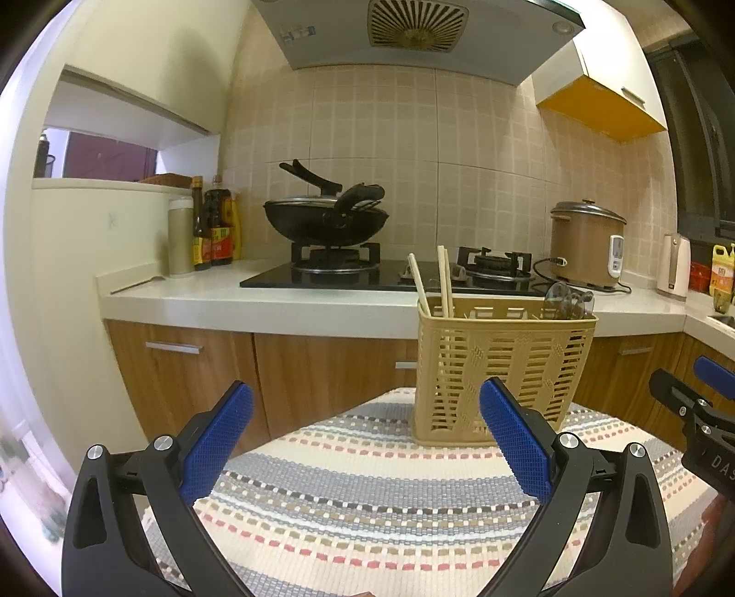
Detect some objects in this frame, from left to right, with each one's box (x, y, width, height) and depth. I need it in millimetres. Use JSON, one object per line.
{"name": "beige cylindrical container", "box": [168, 197, 26, 80], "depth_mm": 557}
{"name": "dark sauce bottle", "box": [192, 176, 19, 95], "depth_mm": 677}
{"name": "dark sauce bottle", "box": [205, 175, 28, 90], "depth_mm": 749}
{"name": "yellow detergent bottle", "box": [232, 195, 10, 65], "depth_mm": 909}
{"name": "black gas stove", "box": [240, 243, 308, 53], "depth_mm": 651}
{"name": "black wok", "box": [264, 160, 125, 87], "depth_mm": 564}
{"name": "beige plastic basket", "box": [412, 297, 185, 150], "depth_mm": 228}
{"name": "beige cylindrical container", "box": [550, 199, 77, 88], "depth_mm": 611}

